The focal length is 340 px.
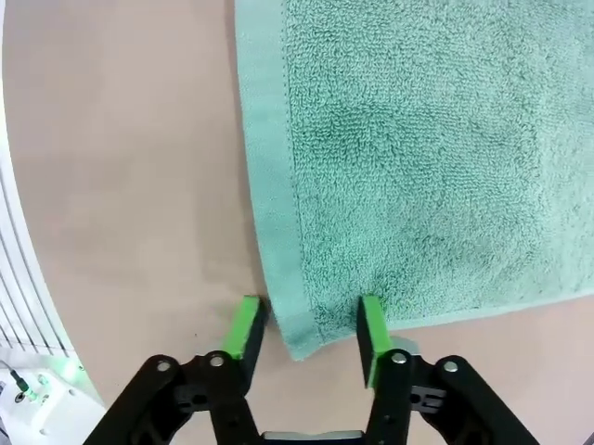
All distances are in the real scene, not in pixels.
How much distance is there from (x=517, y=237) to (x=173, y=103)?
0.165 m

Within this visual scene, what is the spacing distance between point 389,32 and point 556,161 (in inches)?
4.04

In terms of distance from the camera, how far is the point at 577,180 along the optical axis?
5.17 inches

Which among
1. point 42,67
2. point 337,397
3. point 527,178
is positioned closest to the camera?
point 42,67

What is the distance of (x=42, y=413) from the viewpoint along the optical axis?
0.940 feet

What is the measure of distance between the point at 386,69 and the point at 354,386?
159 mm

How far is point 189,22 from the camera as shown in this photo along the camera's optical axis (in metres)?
0.101

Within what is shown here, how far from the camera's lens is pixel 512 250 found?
0.145 metres

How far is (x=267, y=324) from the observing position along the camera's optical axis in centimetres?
15.3

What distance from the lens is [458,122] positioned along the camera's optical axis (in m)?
0.120

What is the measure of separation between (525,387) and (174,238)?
0.261 m

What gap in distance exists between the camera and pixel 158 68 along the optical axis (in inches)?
4.22

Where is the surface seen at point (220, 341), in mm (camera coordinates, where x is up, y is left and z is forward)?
(-55, 38, 157)

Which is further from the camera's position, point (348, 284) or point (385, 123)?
point (348, 284)

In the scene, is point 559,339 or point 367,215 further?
point 559,339

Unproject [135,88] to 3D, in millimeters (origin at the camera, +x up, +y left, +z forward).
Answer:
(54, 62, 109)

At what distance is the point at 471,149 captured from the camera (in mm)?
124

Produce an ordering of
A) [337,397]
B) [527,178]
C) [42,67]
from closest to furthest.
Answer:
[42,67]
[527,178]
[337,397]

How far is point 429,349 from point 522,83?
5.57 inches

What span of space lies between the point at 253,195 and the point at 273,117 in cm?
3.1

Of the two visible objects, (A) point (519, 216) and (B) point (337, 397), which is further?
(B) point (337, 397)

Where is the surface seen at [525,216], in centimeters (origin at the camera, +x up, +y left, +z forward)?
(0.7, -11.0, 13.8)

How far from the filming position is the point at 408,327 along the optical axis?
0.158m
